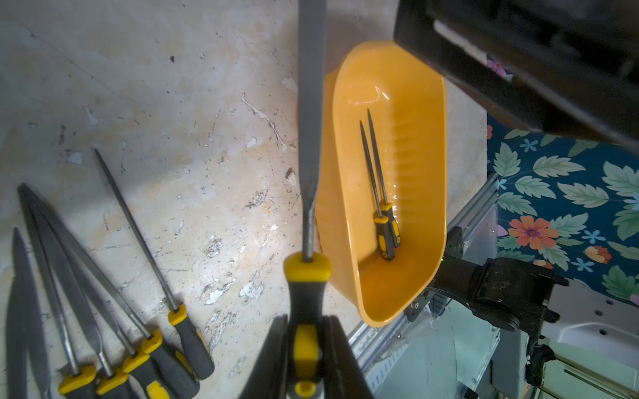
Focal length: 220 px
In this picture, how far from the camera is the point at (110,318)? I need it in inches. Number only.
6.0

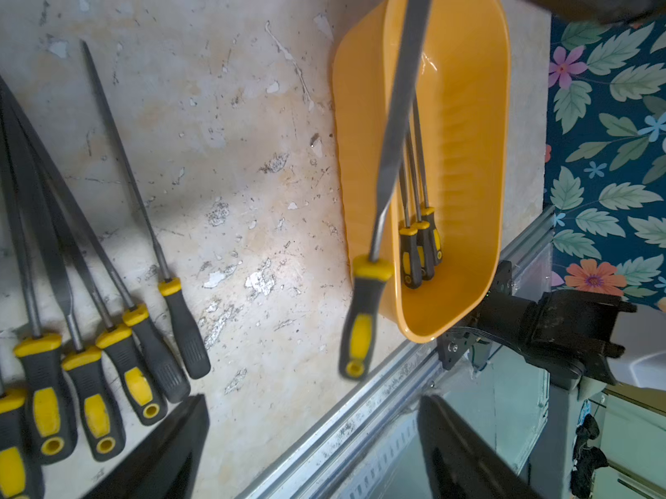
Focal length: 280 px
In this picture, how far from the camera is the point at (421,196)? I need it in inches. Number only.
12.0

